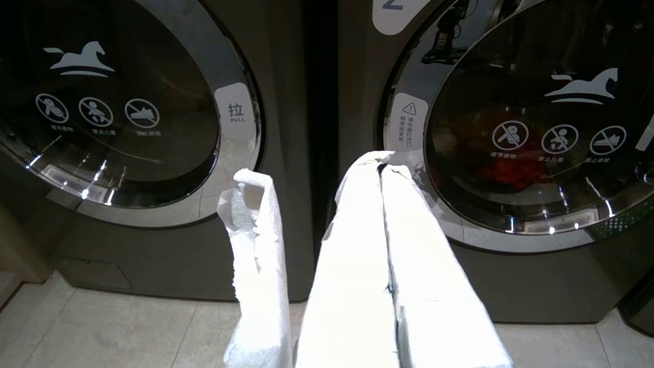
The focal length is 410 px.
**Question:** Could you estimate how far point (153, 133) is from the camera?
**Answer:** 71.3 centimetres

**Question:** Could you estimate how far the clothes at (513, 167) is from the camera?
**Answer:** 67.8 centimetres

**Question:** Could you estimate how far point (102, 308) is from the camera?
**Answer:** 108.3 centimetres

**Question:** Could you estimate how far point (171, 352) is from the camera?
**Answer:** 98.2 centimetres

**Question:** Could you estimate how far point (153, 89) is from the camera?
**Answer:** 65.5 centimetres

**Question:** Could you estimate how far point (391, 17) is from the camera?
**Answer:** 52.4 centimetres

